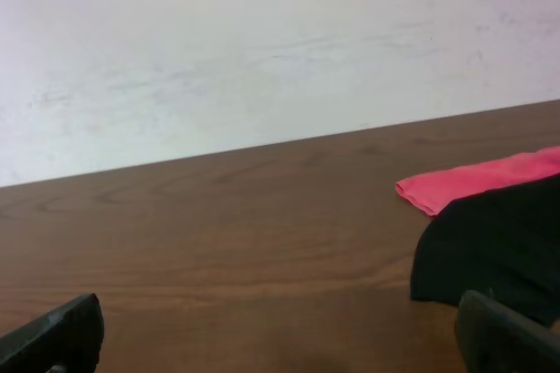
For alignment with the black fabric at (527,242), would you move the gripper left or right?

right

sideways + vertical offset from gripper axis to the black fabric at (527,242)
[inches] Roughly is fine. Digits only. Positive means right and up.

[8, -4]

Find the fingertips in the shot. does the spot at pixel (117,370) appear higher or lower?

lower

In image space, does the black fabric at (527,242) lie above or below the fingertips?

above

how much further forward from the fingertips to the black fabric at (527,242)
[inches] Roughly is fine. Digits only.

7

